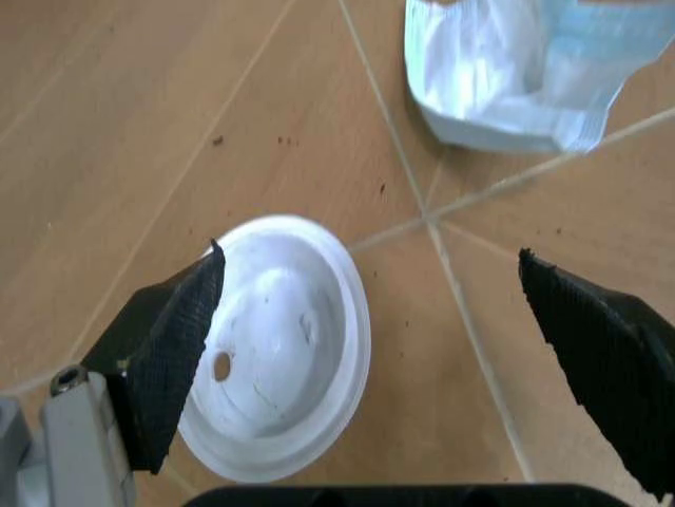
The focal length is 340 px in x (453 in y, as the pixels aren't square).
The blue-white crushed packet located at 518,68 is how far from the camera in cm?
21.9 cm.

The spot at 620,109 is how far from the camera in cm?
22.6 cm.

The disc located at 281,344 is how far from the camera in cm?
18.9 cm.

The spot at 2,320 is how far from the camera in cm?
21.6 cm.

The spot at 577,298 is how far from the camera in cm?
9.2 cm.

